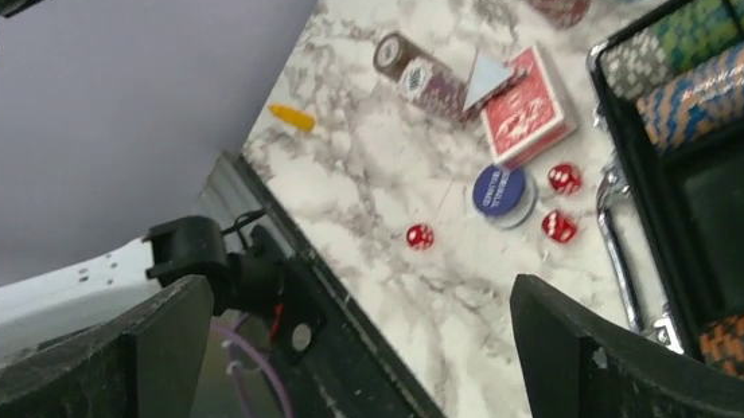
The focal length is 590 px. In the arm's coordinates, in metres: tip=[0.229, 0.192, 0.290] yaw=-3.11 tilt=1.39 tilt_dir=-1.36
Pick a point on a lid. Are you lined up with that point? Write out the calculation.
Lid: pixel (497, 190)
Going straight down, the gripper lands at: (716, 390)
Offset right in the image ~ -0.121 m
Offset up in the image ~ 0.165 m
Image right, in the arm's axes = (cos(yaw), sin(yaw)) = (cos(-3.11), sin(-3.11)) = (-1.000, -0.032)
Image up, in the arm's axes = (-sin(yaw), cos(yaw)) = (0.032, -1.000)
Move = offset right * image right + offset up * image up = -0.121 * (-1.000, -0.032) + 0.165 * (0.032, -1.000) = (0.126, -0.161) m
Target = tip + move = (0.229, 0.192) + (0.126, -0.161) = (0.355, 0.031) m
Distance to move = sqrt(0.126**2 + (-0.161)**2) = 0.204 m
Lined up (within 0.02 m)? 0.204 >= 0.02, so no
